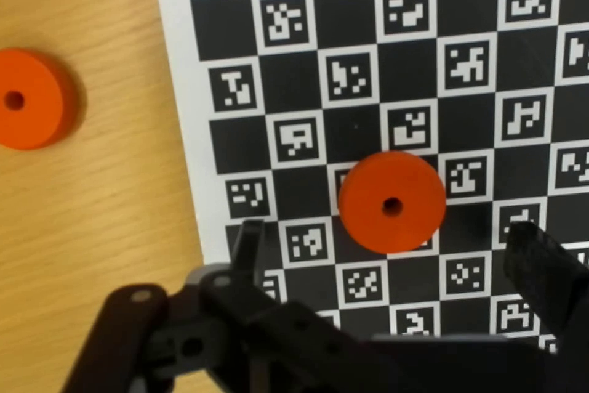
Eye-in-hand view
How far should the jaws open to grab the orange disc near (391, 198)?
3.7 centimeters

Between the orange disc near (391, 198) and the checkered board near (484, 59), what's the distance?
5.7 centimeters

